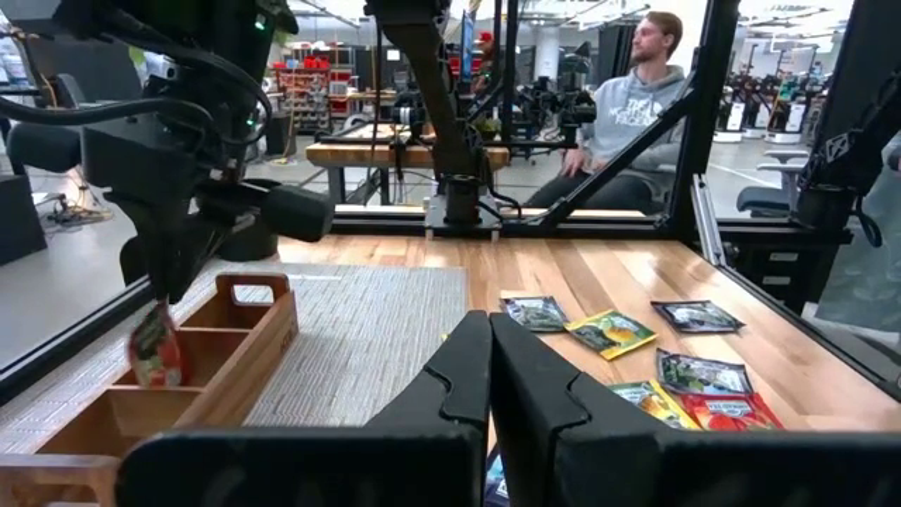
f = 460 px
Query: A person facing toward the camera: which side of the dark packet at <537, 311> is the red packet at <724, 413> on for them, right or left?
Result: left
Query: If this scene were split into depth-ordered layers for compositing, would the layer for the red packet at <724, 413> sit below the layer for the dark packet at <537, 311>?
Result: no
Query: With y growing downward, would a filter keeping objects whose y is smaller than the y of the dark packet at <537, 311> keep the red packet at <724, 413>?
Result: no
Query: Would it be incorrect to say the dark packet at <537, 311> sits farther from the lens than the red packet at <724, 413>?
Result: no
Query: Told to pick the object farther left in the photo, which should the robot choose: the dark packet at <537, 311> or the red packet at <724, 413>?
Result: the dark packet
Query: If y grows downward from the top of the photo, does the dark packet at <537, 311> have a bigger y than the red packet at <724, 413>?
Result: no
